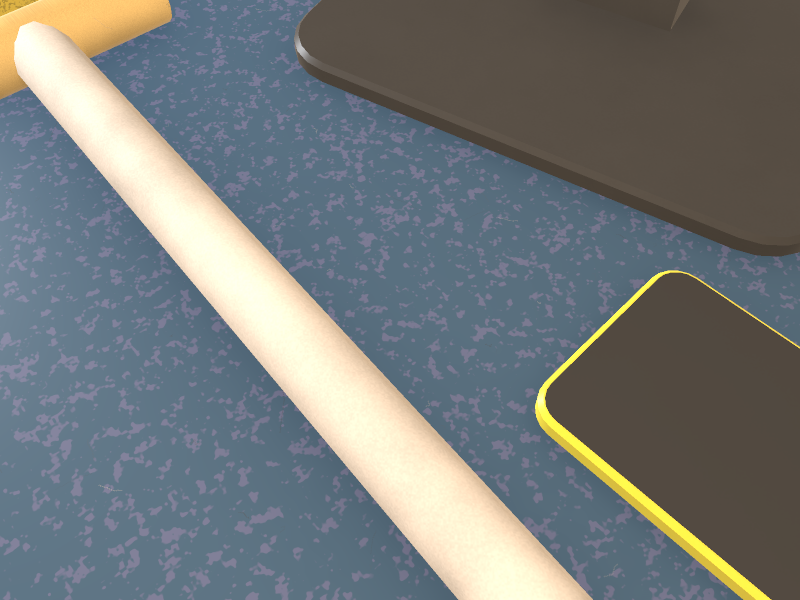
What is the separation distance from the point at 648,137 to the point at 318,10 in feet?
0.482

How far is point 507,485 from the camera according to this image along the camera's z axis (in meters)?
0.223

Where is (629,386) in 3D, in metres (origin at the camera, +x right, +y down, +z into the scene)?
(0.068, 0.026, 0.231)

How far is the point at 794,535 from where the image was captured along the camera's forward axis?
0.206 meters

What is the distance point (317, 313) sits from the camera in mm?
229

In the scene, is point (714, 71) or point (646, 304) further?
point (714, 71)

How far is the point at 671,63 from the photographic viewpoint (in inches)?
12.23

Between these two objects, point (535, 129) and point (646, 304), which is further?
point (535, 129)

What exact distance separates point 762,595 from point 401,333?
124mm

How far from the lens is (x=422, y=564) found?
211 millimetres

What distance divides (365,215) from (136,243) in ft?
0.264

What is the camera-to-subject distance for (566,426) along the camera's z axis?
0.224m

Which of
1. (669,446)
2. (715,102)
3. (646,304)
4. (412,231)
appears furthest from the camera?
(715,102)

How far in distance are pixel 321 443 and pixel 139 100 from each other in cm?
16.9

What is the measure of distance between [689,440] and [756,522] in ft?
0.088

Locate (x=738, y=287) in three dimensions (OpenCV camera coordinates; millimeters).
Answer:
(113, -4, 262)

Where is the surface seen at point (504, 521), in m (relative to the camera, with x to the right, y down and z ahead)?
(0.026, 0.055, 0.193)

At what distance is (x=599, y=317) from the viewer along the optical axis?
0.837ft

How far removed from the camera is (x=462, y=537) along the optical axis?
0.623ft

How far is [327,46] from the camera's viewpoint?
0.317 metres

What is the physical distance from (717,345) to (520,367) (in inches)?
2.37

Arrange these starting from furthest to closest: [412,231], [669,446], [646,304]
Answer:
[412,231] → [646,304] → [669,446]
